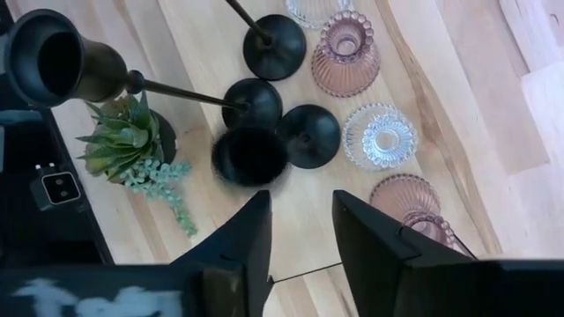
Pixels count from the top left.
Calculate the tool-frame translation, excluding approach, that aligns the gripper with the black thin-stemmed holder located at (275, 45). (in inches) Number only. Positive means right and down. [-0.6, -2.4]
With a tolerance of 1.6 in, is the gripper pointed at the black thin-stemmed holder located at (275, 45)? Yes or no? No.
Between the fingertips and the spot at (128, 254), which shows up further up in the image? The fingertips.
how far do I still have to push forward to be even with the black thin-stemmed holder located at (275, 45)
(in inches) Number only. 8.7
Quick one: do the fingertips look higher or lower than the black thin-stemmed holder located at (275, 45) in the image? Lower.
